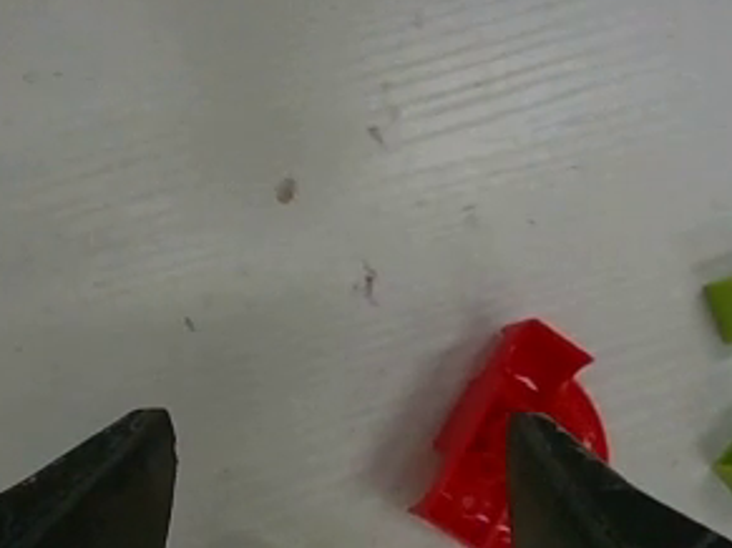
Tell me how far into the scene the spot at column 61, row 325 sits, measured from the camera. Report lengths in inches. About 8.0 in
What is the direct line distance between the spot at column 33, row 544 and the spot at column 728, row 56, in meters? About 0.215 m
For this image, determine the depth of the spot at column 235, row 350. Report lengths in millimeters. About 211 mm
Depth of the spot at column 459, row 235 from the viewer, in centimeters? About 22.6 cm
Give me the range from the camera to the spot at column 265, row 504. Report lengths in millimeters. About 207 mm
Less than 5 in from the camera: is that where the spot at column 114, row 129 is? No
